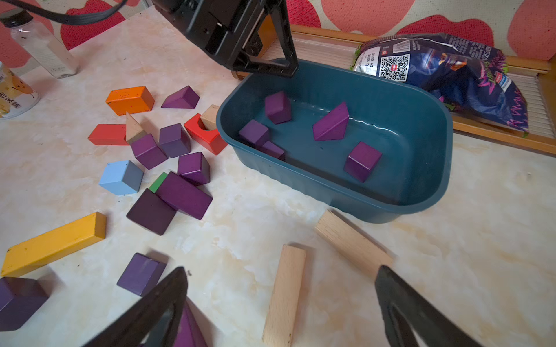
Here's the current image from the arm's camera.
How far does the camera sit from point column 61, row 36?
roughly 49.9 centimetres

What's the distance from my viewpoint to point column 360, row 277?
roughly 19.1 centimetres

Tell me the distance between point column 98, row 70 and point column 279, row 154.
roughly 47.0 centimetres

